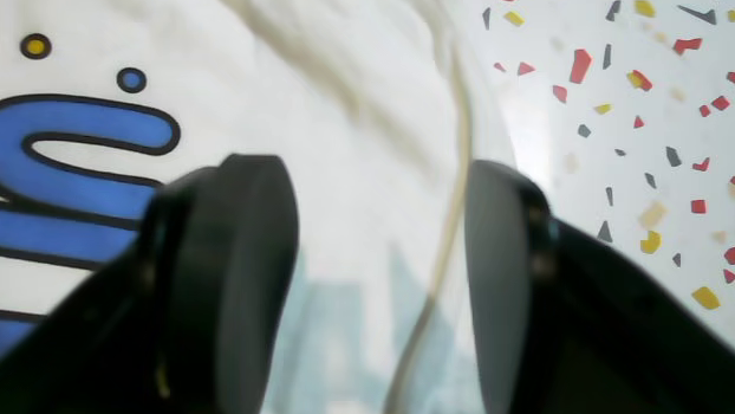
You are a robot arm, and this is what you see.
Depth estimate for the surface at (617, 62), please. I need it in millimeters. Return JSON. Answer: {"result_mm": 325}
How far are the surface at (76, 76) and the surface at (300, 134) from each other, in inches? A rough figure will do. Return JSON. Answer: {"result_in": 4}
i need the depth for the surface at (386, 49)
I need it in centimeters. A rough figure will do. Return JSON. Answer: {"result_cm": 29}
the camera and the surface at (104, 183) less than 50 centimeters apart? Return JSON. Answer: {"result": true}
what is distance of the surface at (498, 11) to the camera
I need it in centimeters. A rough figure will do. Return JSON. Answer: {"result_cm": 32}
